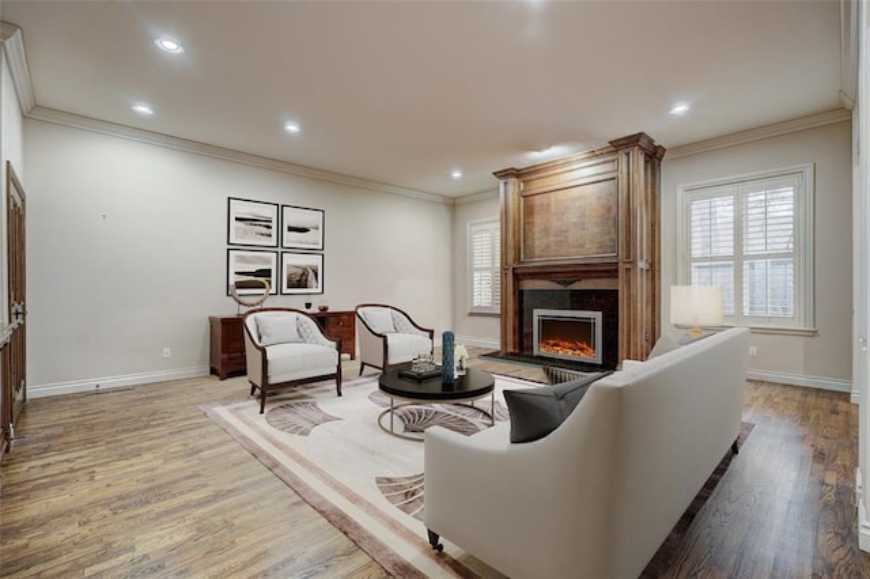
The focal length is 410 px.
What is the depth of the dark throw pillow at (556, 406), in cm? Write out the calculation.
Edges: (502, 392), (612, 372)
True size ≈ 38.8 cm
Size in the image = √((612 - 502)² + (392 - 372)²) = 112 px
Depth = focal length × true size / size in the image = 410 × 38.8 / 112 = 142.0 cm
